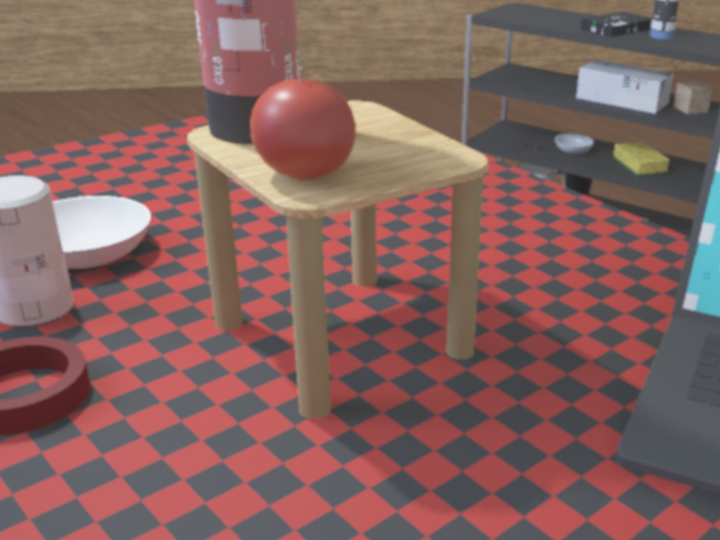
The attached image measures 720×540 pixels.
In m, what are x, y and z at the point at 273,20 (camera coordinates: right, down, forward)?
(-0.064, -0.189, 0.670)

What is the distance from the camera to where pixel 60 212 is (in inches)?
38.39

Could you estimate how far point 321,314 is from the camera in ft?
2.118

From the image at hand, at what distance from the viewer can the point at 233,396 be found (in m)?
0.716

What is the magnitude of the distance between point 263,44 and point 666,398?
0.424 m

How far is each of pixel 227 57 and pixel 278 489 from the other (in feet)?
1.068

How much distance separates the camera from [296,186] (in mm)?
631

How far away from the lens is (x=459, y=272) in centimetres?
71.3

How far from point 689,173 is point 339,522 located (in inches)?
57.51

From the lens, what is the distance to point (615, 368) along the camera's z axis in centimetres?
73.4

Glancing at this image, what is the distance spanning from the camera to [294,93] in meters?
0.606

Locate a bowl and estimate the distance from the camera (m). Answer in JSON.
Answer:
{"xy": [99, 228], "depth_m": 0.980}

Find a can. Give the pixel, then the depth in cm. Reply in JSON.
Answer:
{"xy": [20, 251], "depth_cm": 78.1}

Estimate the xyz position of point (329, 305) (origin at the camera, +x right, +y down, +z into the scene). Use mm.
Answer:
(-29, 34, 842)

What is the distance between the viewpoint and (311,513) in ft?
1.945
